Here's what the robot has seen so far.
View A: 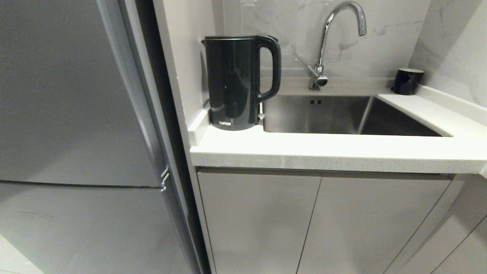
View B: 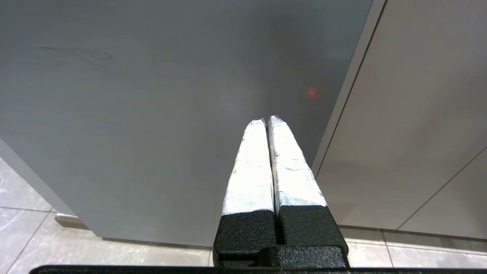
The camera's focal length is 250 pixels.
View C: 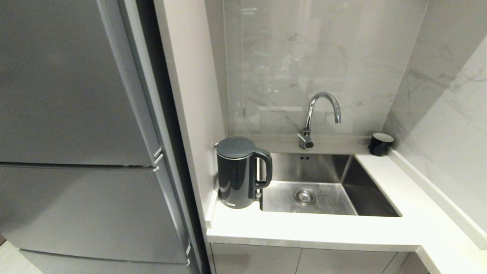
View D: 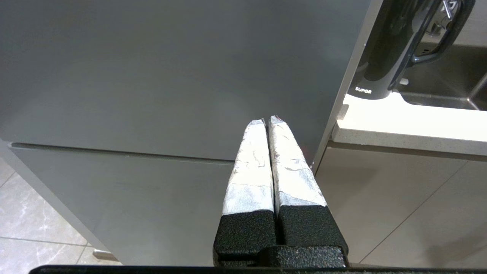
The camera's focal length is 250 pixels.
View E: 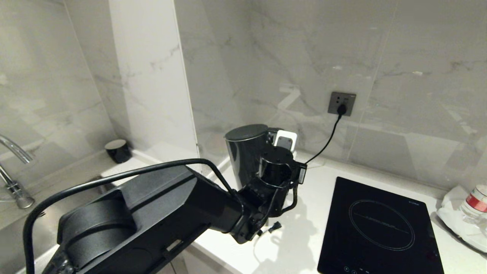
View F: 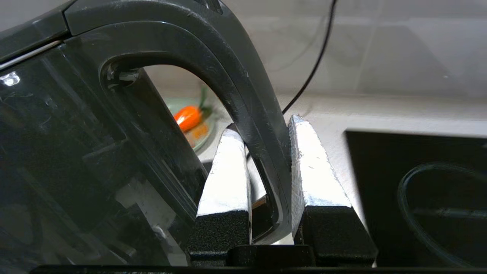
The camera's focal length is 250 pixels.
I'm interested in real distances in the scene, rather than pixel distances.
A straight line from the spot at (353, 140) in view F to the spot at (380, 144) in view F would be five centimetres long.
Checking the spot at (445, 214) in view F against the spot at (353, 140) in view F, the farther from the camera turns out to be the spot at (353, 140) in view F.
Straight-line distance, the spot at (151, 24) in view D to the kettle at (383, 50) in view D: forty-three centimetres.
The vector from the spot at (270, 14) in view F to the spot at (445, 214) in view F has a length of forty-four centimetres.
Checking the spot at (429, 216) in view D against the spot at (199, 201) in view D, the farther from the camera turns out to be the spot at (429, 216) in view D.
